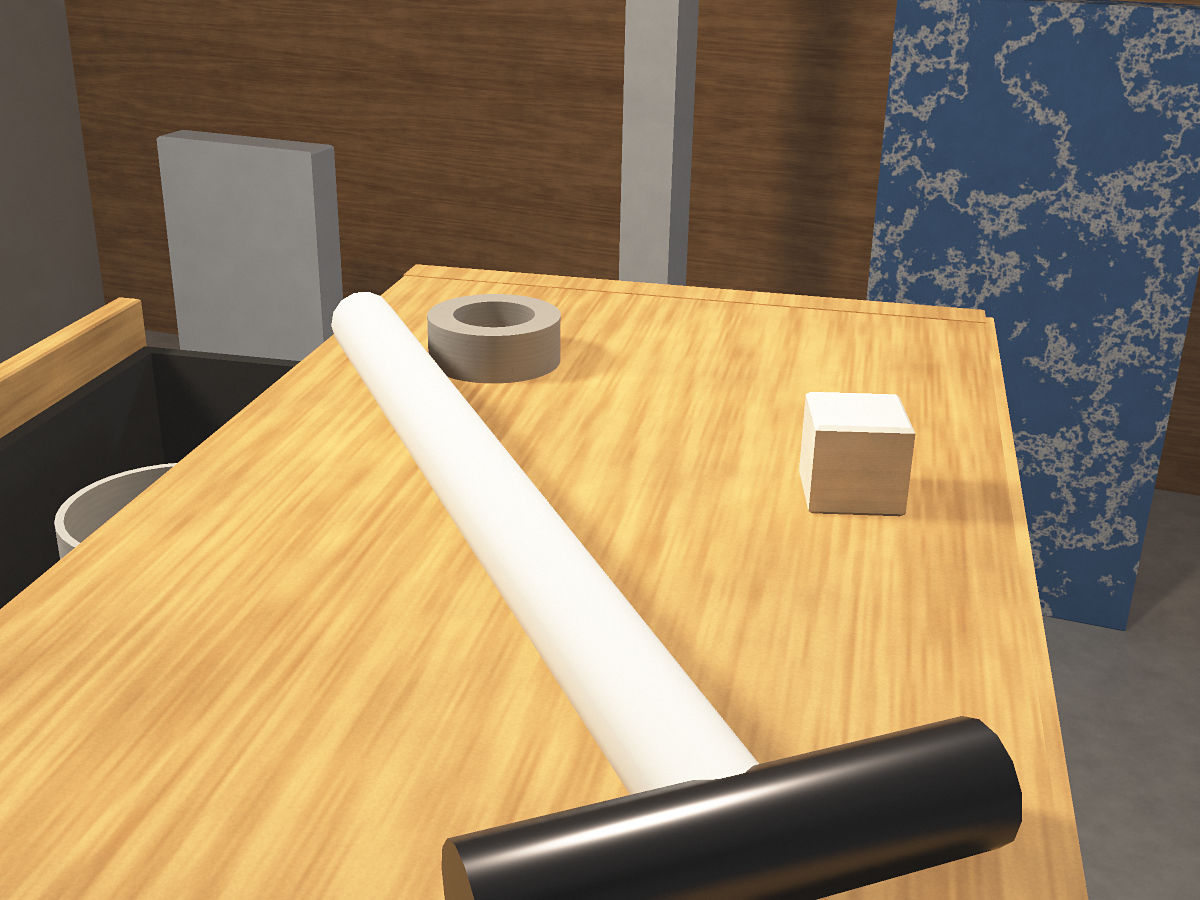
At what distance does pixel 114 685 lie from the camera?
0.328m

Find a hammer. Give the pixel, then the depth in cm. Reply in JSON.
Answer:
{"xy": [659, 714], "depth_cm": 27.8}

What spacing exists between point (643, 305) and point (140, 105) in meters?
3.885

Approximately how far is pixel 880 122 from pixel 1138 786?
1.727 metres

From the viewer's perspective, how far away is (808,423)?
0.425 metres

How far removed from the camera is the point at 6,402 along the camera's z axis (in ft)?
1.869

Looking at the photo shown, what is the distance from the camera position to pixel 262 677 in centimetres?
33.2

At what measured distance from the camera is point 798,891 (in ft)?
0.827

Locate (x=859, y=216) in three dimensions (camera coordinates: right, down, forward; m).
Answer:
(0.658, -0.592, 3.455)

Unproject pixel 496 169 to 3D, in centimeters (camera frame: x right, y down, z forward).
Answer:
(-28.6, -77.5, 376.3)

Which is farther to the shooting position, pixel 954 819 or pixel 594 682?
pixel 594 682

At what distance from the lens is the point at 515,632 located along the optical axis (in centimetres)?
35.3

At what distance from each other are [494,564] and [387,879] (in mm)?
103

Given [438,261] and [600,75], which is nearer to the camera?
[600,75]

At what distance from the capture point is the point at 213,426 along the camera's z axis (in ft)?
2.213

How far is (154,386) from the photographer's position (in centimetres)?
67.2

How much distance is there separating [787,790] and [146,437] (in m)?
0.493
